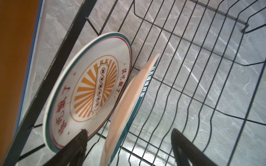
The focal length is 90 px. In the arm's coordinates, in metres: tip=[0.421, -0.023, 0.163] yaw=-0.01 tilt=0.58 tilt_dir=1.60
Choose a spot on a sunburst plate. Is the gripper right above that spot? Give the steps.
Sunburst plate: at (86, 88)
Going straight down, the gripper lands at: (130, 109)
Gap right in the picture: about -0.058 m
Gap up in the picture: about 0.045 m
Picture right, in the arm's axes = (cos(yaw), sin(yaw)) = (cos(-0.01), sin(-0.01)) = (1.000, -0.010)
Picture up, in the arm's axes = (-sin(yaw), cos(yaw)) = (0.010, 1.000)
Move = gap right * picture right + gap up * picture up = -0.058 * (1.000, -0.010) + 0.045 * (0.010, 1.000) = (-0.058, 0.046) m
Goal = tip + move = (0.421, -0.023) + (-0.058, 0.046) = (0.363, 0.023) m
Length of the move = sqrt((-0.058)^2 + 0.046^2) = 0.074 m
Lined up (within 0.02 m)? 0.074 >= 0.02, so no
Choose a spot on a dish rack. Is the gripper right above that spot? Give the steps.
Dish rack: at (52, 72)
Going straight down, the gripper lands at: (130, 109)
Gap right in the picture: about -0.081 m
Gap up in the picture: about 0.061 m
Picture right, in the arm's axes = (cos(yaw), sin(yaw)) = (cos(-0.01), sin(-0.01)) = (1.000, -0.010)
Picture up, in the arm's axes = (-sin(yaw), cos(yaw)) = (0.010, 1.000)
Move = gap right * picture right + gap up * picture up = -0.081 * (1.000, -0.010) + 0.061 * (0.010, 1.000) = (-0.080, 0.062) m
Goal = tip + move = (0.421, -0.023) + (-0.080, 0.062) = (0.341, 0.039) m
Length of the move = sqrt((-0.080)^2 + 0.062^2) = 0.101 m
Lined up (within 0.02 m)? 0.101 >= 0.02, so no
